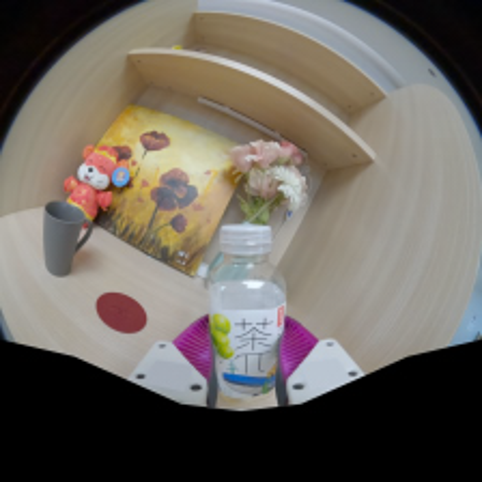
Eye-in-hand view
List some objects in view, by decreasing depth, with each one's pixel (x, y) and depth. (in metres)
1. yellow poppy flower painting: [181, 183]; 0.477 m
2. pink and white flower bouquet: [270, 173]; 0.410 m
3. red plush toy: [89, 192]; 0.345 m
4. dark red round coaster: [121, 313]; 0.231 m

